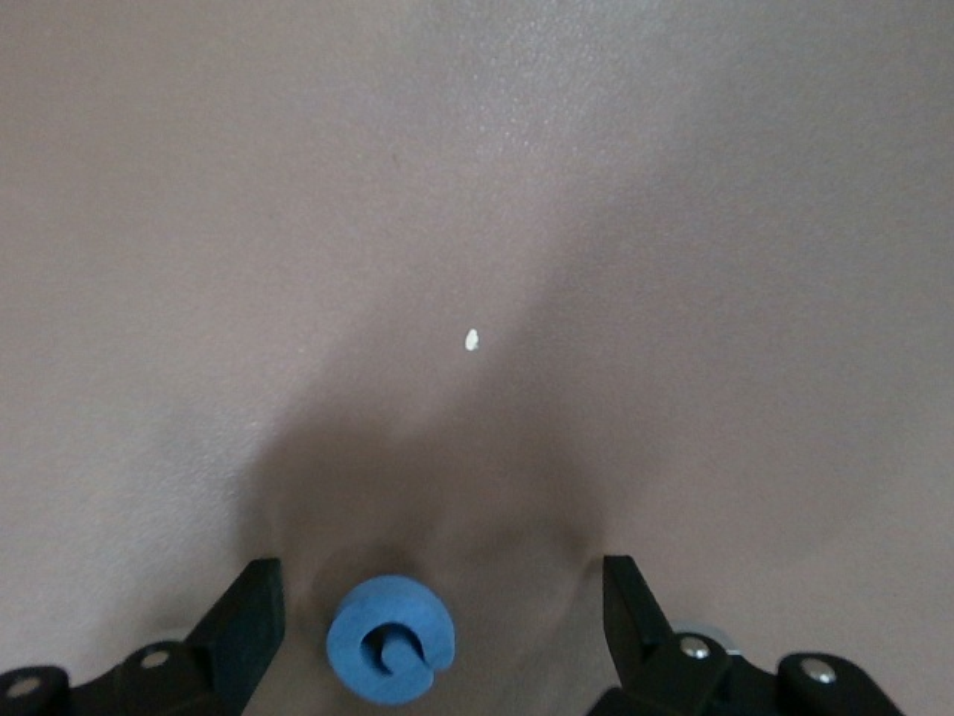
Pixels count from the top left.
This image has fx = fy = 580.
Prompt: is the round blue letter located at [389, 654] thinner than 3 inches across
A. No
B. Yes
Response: B. Yes

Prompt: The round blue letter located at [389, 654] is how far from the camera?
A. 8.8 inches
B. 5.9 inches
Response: B. 5.9 inches

